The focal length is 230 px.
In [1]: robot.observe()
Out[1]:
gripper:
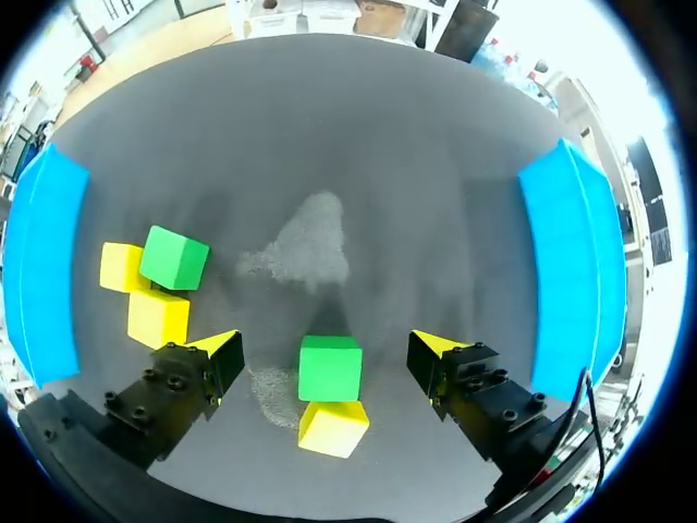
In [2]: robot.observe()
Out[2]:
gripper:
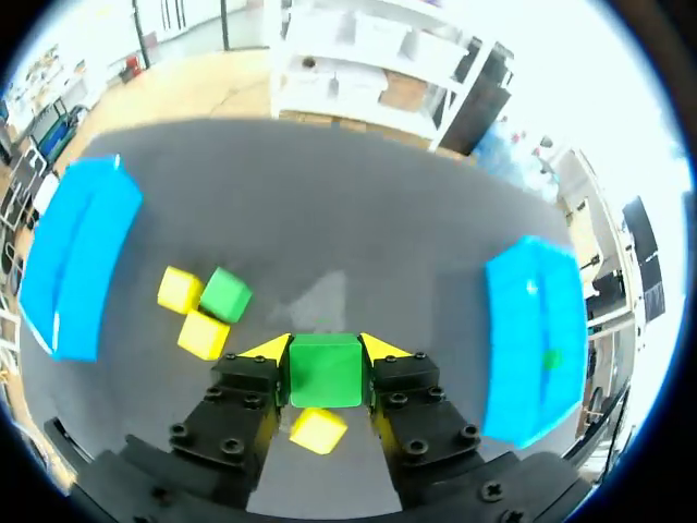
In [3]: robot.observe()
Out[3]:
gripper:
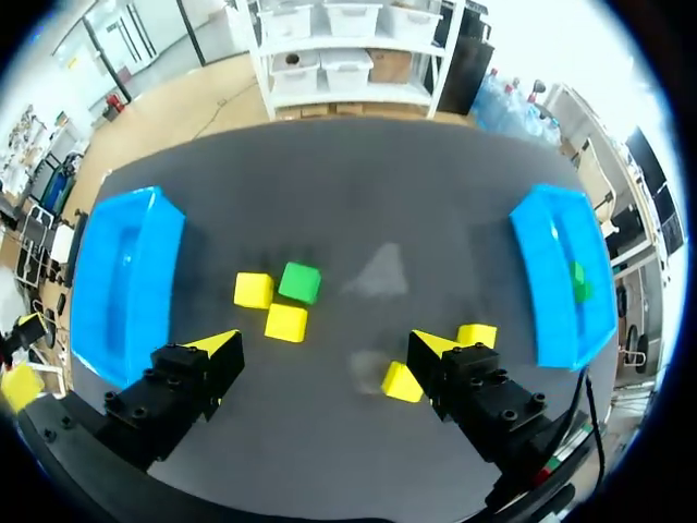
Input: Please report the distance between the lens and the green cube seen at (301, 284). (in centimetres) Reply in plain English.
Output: I'd estimate 20.0 cm.
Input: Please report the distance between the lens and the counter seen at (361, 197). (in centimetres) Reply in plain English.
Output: That's 25.9 cm.
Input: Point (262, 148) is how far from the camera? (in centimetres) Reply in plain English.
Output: Depth: 29.3 cm.
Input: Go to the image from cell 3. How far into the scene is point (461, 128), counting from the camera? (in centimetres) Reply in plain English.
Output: It's about 30.5 cm away.
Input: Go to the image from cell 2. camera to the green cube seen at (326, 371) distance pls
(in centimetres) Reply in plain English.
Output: Roughly 9.3 cm from the viewpoint.
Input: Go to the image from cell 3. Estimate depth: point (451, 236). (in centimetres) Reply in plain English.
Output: Estimated at 24.1 cm.
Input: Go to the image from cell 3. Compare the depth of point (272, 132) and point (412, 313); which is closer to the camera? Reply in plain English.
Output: Point (412, 313) sits closer.
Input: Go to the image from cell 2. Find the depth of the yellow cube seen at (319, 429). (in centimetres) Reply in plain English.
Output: It's about 13.7 cm away.
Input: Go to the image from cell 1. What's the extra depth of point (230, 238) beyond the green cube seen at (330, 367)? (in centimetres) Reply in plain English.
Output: Just about 3.6 cm.
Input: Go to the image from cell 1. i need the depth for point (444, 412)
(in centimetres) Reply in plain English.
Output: Close to 6.3 cm.
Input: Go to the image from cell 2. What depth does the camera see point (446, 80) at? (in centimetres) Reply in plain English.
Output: About 87.8 cm from the camera.
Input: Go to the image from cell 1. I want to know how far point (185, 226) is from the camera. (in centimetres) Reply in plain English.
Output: I'd say 13.3 cm.
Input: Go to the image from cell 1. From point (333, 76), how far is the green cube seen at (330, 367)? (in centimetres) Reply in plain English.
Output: approx 22.0 cm
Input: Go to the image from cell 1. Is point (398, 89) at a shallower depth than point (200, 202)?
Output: no
